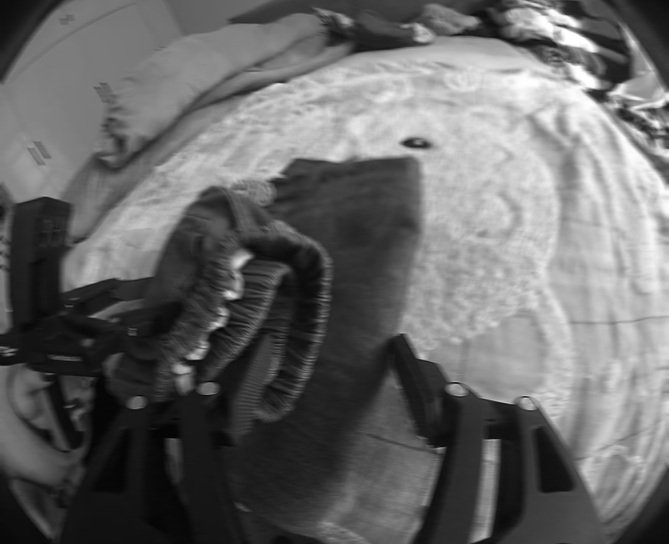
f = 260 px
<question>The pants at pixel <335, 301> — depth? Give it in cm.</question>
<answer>around 13 centimetres</answer>
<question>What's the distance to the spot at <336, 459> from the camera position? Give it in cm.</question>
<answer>around 10 centimetres</answer>
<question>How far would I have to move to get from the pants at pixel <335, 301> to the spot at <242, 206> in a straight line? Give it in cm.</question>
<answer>around 9 centimetres</answer>
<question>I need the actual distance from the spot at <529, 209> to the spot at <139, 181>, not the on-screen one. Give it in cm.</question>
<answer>around 78 centimetres</answer>
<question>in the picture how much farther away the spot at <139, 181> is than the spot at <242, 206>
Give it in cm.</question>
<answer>around 35 centimetres</answer>
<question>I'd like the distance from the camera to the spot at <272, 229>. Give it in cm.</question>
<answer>around 12 centimetres</answer>
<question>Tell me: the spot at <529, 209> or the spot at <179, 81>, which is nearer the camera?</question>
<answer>the spot at <529, 209></answer>
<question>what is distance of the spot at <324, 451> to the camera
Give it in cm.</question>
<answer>around 10 centimetres</answer>
